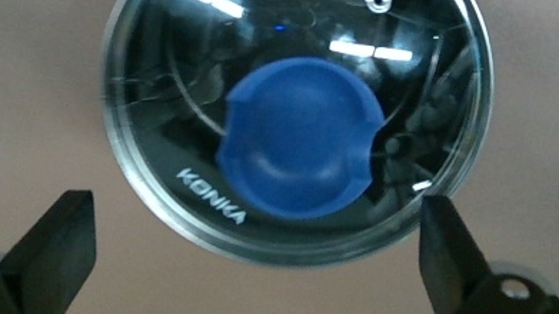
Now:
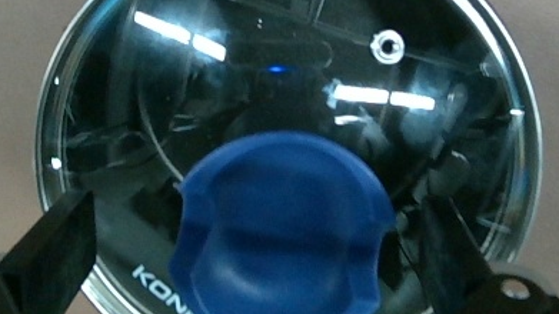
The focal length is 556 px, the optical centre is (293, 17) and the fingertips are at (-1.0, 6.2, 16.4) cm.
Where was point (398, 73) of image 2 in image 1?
[384, 26]
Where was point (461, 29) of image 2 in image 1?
out of view
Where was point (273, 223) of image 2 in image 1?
[293, 125]
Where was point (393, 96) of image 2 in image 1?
[378, 49]
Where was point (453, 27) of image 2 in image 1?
out of view
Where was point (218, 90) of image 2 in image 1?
[234, 40]
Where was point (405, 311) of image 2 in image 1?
[384, 215]
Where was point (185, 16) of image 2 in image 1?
out of view
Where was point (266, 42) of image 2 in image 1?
[275, 1]
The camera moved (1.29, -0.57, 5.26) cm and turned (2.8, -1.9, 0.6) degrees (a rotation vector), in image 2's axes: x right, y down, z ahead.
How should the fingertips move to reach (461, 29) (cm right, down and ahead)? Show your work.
In image 1: out of view, so can't triangulate
Depth ≈ 17.9 cm
Right of the camera = (x − centre x) × depth ÷ focal length = (461 − 293) × 17.9 ÷ 556 = 5.4 cm
Down from the camera = (y − centre y) × depth ÷ focal length = (29 − 17) × 17.9 ÷ 556 = 0.4 cm
Offset = (right, down, depth) − fingertips = (5.4, 0.4, 17.9) − (-1.0, 6.2, 16.4) = (6.4, -5.8, 1.5) cm
Would closing now pinch that exact spot? no
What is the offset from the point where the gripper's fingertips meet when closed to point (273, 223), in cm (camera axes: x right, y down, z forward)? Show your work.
In image 1: (293, 125)
Lens distortion: small
Without the rotation = (293, 125) rotated by (-2.8, 1.9, -0.6) degrees = (313, 153)
Parallax in y = 153 − 223 = -70 px
Pixels from centre = 153 − 17 = 136 px
Depth = (focal length × move down − pixels from centre × move ahead) ÷ parallax = (556 × (-0.57) − 136 × 5.26) ÷ (-70) = (-316.92 − 715.36) ÷ (-70) = -1032.28 ÷ (-70) = 14.7 cm
Right of the camera = (x − centre x) × depth ÷ focal length = (273 − 293) × 14.7 ÷ 556 = -0.5 cm
Down from the camera = (y − centre y) × depth ÷ focal length = (223 − 17) × 14.7 ÷ 556 = 5.4 cm
Offset = (right, down, depth) − fingertips = (-0.5, 5.4, 14.7) − (-1.0, 6.2, 16.4) = (0.5, -0.8, -1.7) cm
Would closing now pinch that exact spot? yes
